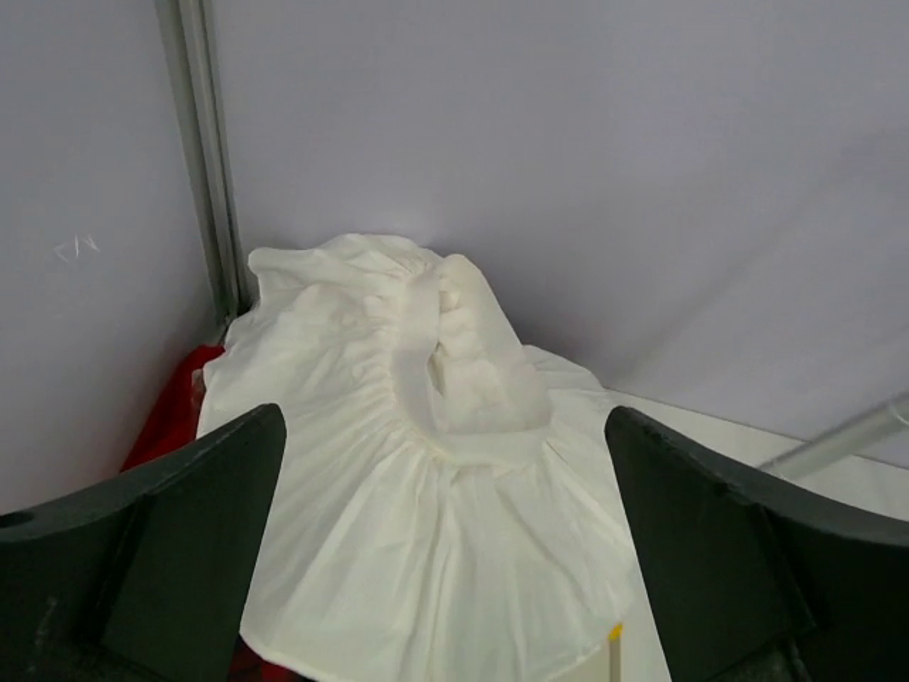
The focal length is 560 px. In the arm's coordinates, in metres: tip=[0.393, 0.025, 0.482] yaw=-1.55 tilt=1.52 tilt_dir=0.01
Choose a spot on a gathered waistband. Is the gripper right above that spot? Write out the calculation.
Gathered waistband: pixel (469, 385)
Spot straight below the gripper: (354, 623)
Gap right in the picture ≈ 0.076 m
Gap up in the picture ≈ 0.189 m
Picture right, in the arm's axes = (cos(yaw), sin(yaw)) = (cos(-1.55), sin(-1.55)) = (0.021, -1.000)
Picture up, in the arm's axes = (-sin(yaw), cos(yaw)) = (1.000, 0.021)
Move = gap right × picture right + gap up × picture up = 0.076 × (0.021, -1.000) + 0.189 × (1.000, 0.021) = (0.191, -0.072) m
Target = tip + move = (0.393, 0.025) + (0.191, -0.072) = (0.584, -0.047) m
Length of the move = √(0.191² + (-0.072)²) = 0.204 m
Lined up (within 0.02 m)? 0.204 ≥ 0.02, so no
